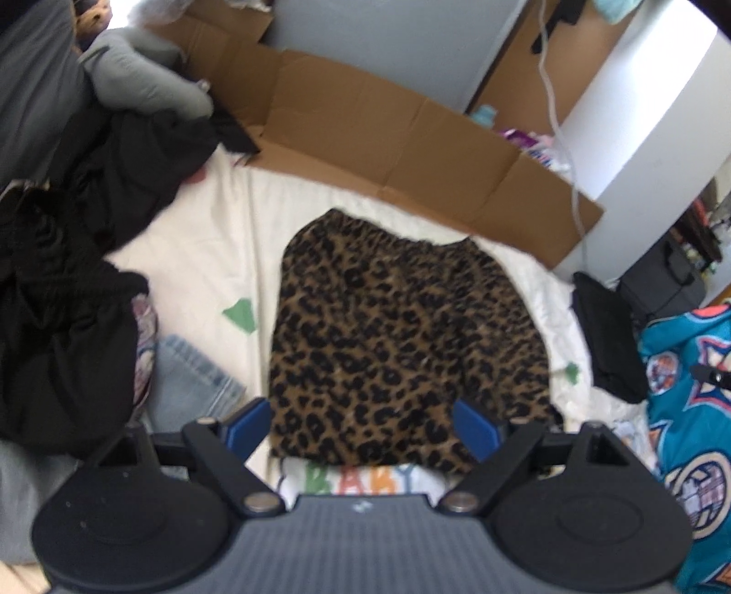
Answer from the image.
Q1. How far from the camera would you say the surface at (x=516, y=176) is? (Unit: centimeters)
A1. It's 56.3 cm away.

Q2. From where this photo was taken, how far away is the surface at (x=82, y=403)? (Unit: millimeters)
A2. I'd estimate 211 mm.

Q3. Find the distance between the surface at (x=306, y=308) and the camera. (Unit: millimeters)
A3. Roughly 375 mm.

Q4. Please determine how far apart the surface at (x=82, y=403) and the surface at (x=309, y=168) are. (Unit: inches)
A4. Approximately 22.4 in.

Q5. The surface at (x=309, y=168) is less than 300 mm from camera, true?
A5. no

